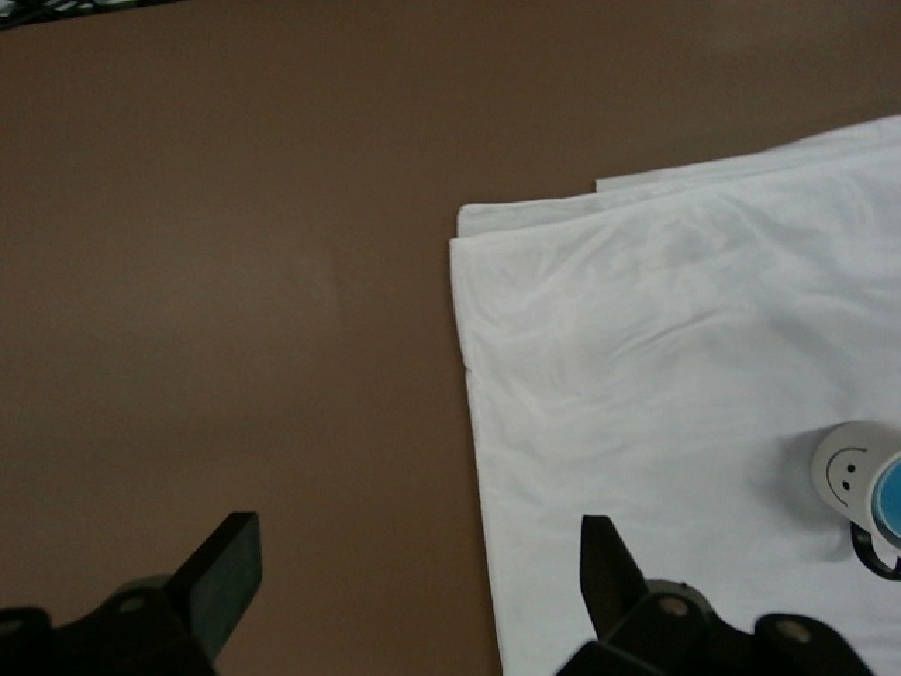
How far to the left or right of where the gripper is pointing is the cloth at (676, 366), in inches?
8 to the right
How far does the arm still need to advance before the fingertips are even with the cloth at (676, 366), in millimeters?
327
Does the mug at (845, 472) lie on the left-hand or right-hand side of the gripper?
right
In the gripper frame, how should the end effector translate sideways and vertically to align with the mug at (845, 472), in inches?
13 to the right, 3 down
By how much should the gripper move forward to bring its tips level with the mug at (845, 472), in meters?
0.28
